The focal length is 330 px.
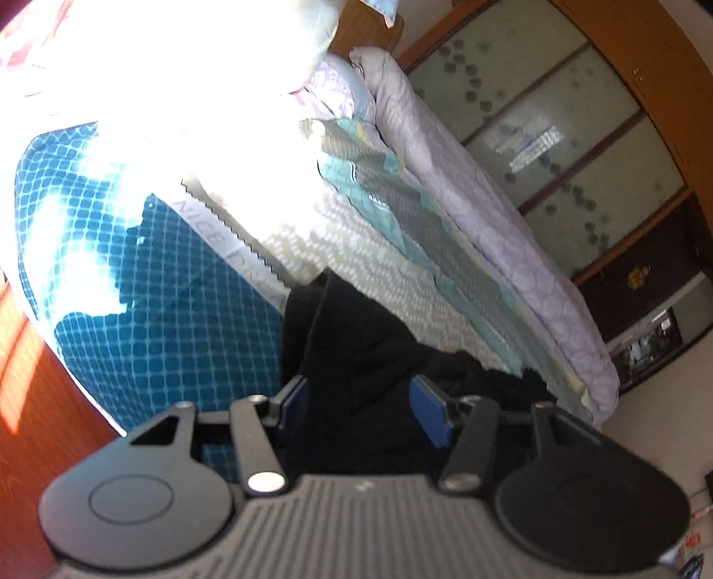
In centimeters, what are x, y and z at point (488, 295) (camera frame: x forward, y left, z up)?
(80.6, -31.1, 2.8)

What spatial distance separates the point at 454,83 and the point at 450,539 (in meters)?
2.46

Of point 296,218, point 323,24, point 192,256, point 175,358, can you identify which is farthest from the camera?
point 323,24

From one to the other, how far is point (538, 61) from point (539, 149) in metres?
0.66

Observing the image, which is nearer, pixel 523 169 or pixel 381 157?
pixel 381 157

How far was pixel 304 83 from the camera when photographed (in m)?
0.67

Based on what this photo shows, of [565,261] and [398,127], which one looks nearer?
[398,127]

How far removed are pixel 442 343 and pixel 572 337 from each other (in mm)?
984

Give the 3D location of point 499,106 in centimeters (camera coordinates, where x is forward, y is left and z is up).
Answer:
(182.1, -90.4, 135.6)

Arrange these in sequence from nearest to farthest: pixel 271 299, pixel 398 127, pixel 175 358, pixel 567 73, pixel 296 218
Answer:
1. pixel 175 358
2. pixel 271 299
3. pixel 296 218
4. pixel 398 127
5. pixel 567 73

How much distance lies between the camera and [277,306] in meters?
0.30

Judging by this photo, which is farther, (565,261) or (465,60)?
(565,261)

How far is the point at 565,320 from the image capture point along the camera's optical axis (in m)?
1.16

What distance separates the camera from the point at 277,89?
2.004 feet

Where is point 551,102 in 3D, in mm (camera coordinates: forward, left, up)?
(1669, -1254, 1377)

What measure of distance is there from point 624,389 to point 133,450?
2817 millimetres

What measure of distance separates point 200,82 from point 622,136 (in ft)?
8.18

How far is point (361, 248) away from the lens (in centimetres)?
48.7

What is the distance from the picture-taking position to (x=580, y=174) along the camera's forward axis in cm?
181.6

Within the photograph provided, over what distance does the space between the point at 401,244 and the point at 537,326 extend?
28.45 inches

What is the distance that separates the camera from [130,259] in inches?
8.15

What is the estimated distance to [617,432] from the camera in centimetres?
167.5

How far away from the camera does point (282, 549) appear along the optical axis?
4.1cm
